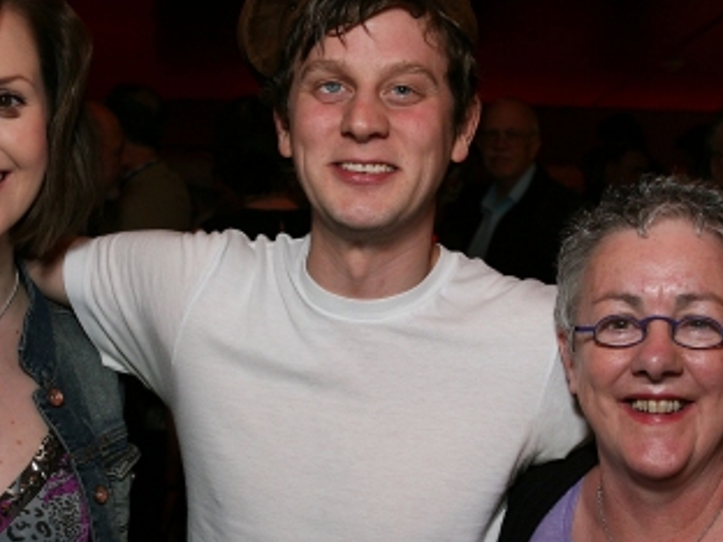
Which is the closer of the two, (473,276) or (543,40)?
(473,276)

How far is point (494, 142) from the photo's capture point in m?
5.70

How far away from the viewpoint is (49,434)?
205 cm

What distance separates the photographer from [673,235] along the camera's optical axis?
1861 mm

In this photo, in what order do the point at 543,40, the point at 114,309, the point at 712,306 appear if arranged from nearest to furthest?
the point at 712,306
the point at 114,309
the point at 543,40

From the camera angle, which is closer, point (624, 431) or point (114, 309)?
point (624, 431)

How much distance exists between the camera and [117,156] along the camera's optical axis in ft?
16.9

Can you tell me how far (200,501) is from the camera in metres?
2.01

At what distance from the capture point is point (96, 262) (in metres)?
2.20

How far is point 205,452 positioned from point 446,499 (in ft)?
1.25

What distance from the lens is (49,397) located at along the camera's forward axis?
6.77 feet

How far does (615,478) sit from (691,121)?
10.3 meters

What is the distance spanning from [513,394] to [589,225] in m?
0.28

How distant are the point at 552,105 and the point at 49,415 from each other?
10.1m

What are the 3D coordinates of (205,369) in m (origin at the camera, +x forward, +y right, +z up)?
(2.00, -0.24, -0.15)

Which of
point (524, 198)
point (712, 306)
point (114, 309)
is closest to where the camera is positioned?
point (712, 306)

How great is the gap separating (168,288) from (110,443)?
0.93 feet

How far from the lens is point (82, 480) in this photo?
203 centimetres

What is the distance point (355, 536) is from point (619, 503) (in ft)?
1.32

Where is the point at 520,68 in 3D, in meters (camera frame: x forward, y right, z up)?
(10.66, 1.29, 1.65)

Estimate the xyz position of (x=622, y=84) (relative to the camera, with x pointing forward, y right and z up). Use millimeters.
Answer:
(11157, 2215, 1585)

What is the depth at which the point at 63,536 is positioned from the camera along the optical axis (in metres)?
1.97

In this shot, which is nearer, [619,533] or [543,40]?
[619,533]
